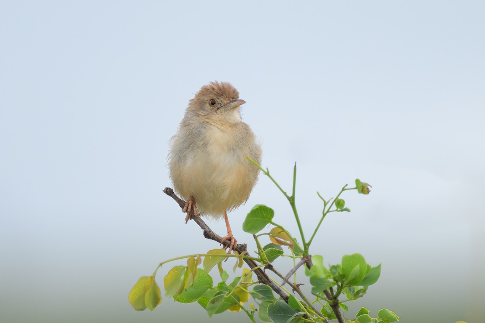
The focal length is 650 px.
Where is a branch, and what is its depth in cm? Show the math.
Pixel: (239, 248)
Opposite edges: (164, 189), (287, 298)
Apparent size = sqrt((287 - 164)**2 + (298 - 189)**2) = 164 px
Actual size ~ 8.0 cm
Distance = focal length * actual size / apparent size = 650 * 8.0 / 164 = 31.7 cm
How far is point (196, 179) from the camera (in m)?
0.416
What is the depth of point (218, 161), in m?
0.412
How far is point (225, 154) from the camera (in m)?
0.417
